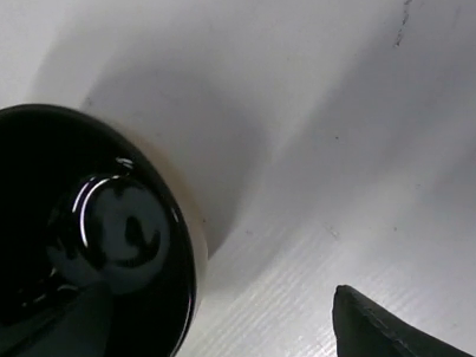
Taken left-right from the claw, the black bowl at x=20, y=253 is located 90 millimetres left.
Along the gripper's pointing direction, the black bowl lies ahead of the fingertips by 44 millimetres.
